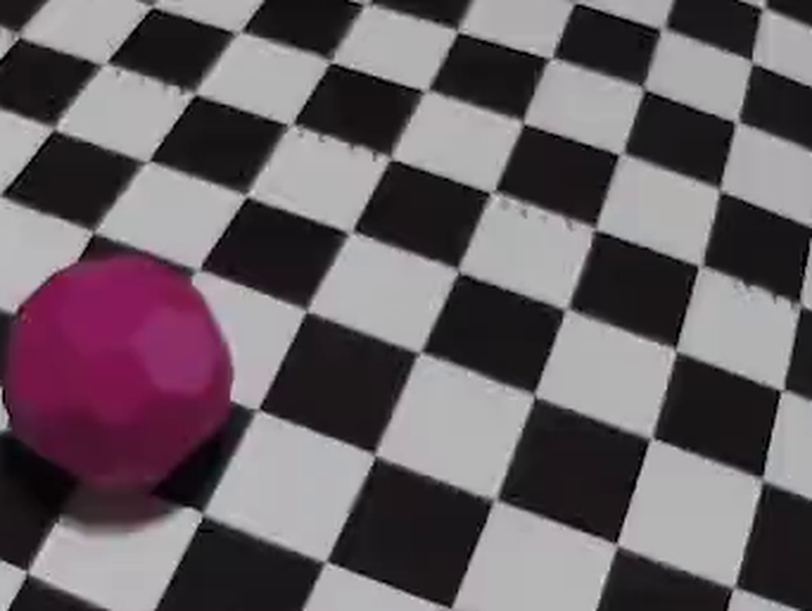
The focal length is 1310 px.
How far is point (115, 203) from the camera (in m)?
0.226
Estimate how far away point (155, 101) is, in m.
0.240
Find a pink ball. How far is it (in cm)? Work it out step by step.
Position in the image: (117, 372)
Opposite edges: (31, 445), (199, 295)
Apparent size = √((199 - 31)² + (445 - 295)²) = 225 px
True size ≈ 3.2 cm
Distance = focal length × true size / apparent size = 1310 × 3.2 / 225 = 18.6 cm
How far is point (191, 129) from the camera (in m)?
0.236
